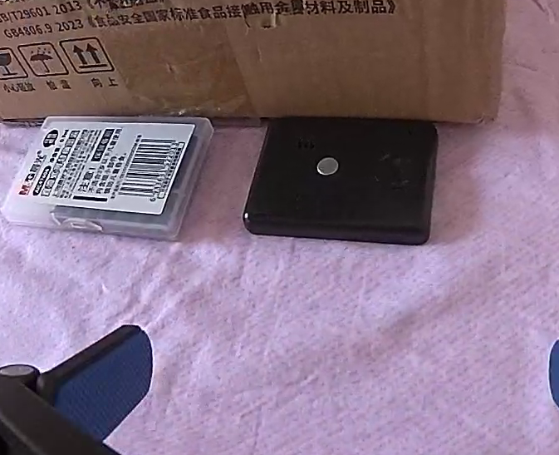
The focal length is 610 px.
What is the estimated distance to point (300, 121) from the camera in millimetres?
244

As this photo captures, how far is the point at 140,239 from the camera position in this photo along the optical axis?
0.239 meters

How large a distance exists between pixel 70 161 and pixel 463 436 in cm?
19.1

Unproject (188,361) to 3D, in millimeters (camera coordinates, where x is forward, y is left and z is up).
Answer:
(206, 31, -45)

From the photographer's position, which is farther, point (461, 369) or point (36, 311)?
point (36, 311)

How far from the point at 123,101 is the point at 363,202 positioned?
0.117 m

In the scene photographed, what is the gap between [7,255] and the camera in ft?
0.822

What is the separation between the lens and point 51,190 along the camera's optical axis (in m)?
0.250

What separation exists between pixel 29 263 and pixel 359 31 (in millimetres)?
161

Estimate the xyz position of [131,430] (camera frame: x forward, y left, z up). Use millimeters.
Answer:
(195, 50, -67)

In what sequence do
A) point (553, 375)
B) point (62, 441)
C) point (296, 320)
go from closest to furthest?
point (62, 441), point (553, 375), point (296, 320)

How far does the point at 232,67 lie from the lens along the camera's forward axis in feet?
0.757

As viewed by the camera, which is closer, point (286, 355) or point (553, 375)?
point (553, 375)

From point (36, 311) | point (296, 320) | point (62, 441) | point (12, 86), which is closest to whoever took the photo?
point (62, 441)

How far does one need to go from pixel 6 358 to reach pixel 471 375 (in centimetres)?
17.1

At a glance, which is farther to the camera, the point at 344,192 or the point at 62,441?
the point at 344,192

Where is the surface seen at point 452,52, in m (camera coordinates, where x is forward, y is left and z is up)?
(0.200, -0.058, 0.060)

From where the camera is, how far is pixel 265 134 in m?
0.246

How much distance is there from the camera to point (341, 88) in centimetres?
22.8

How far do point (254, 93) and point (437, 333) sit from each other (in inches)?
4.56

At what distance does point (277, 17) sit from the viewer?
0.205 metres

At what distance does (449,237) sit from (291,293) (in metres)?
0.059

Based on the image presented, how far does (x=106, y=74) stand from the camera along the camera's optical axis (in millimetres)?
248
